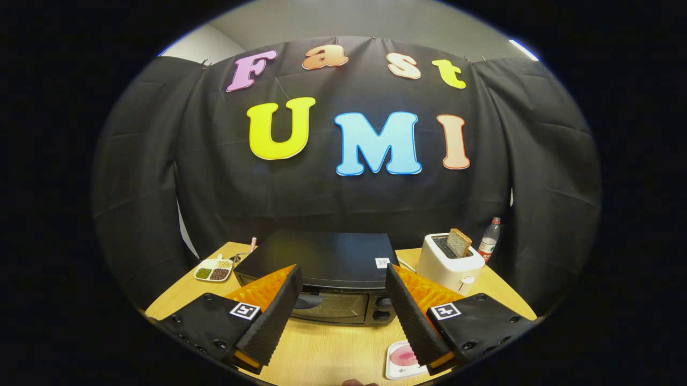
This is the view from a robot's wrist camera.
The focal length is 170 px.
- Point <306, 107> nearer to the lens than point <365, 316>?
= no
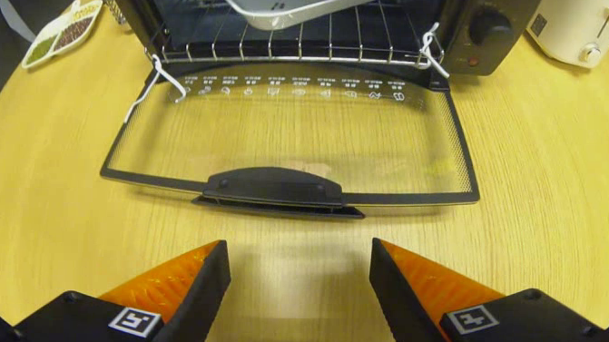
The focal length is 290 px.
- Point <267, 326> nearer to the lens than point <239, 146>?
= yes
